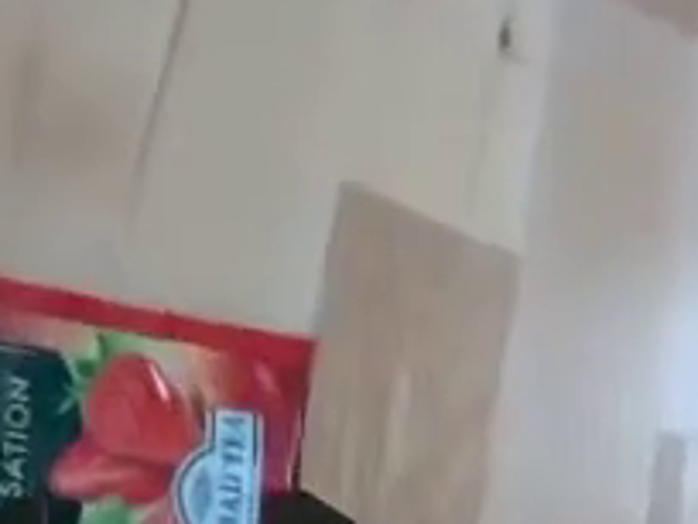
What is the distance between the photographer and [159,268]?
0.681ft

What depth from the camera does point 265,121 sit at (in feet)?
0.751

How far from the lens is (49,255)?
7.70 inches

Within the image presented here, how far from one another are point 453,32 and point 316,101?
4.2cm

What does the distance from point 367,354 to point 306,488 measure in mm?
31

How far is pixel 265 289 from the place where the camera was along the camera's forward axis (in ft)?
0.720

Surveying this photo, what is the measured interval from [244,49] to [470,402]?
8.6 cm

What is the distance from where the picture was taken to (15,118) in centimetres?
19.8

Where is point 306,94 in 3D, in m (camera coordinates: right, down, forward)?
(-0.010, -0.034, 0.236)

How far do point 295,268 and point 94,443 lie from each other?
5.7cm

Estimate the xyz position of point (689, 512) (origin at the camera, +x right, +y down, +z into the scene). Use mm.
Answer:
(73, 56, 268)

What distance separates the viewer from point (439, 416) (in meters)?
0.236

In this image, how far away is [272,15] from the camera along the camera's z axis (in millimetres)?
236

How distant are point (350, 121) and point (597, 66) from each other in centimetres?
7.3

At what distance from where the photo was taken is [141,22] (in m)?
0.218

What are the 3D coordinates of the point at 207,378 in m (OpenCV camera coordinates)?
(-0.026, 0.021, 0.206)

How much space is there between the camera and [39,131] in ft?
0.657

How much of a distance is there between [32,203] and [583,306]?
0.421 feet
